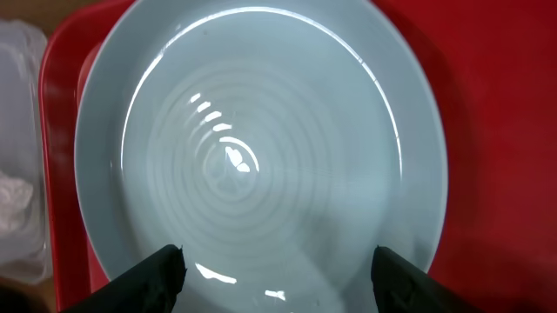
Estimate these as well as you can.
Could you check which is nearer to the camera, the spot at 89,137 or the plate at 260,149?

The plate at 260,149

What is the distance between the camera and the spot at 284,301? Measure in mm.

139 mm

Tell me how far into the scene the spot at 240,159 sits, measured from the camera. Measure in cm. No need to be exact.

14 cm

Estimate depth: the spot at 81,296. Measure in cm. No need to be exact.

19 cm

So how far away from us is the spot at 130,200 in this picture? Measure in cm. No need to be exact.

17 cm

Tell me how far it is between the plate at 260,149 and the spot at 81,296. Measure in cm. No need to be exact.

17 cm

